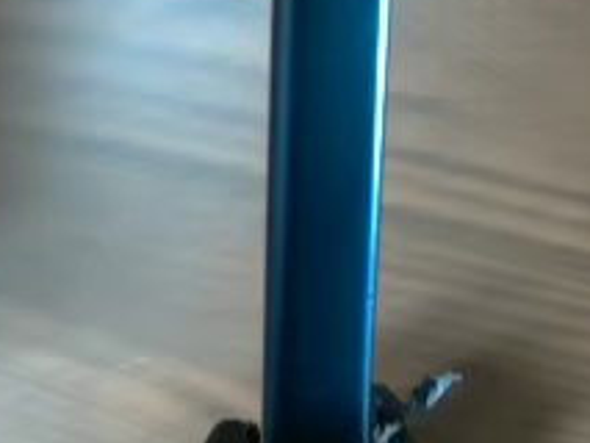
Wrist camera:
estimated depth of the spot at pixel column 26, row 305: 286 mm.
camera-to-spot at pixel column 403, row 42 distance: 311 mm.
sensor-to-spot at pixel column 40, row 311 distance: 288 mm.
depth reading for the spot at pixel column 114, row 303: 296 mm.
